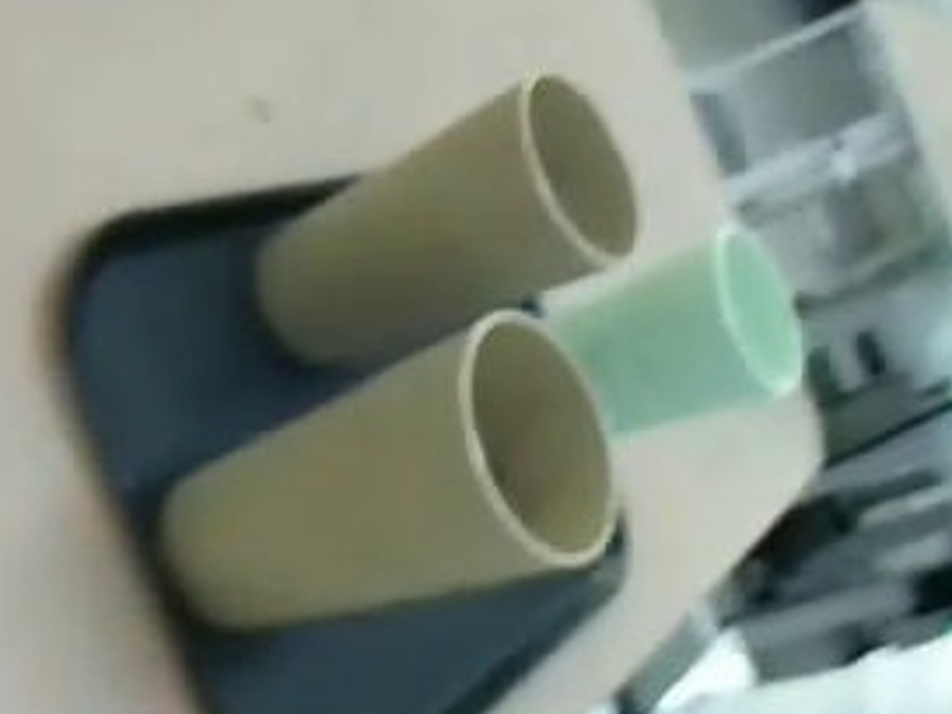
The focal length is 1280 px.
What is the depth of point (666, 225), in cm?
96.7
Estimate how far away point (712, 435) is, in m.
0.918
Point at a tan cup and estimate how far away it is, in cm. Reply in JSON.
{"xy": [449, 474], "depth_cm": 38.7}
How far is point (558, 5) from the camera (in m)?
0.932
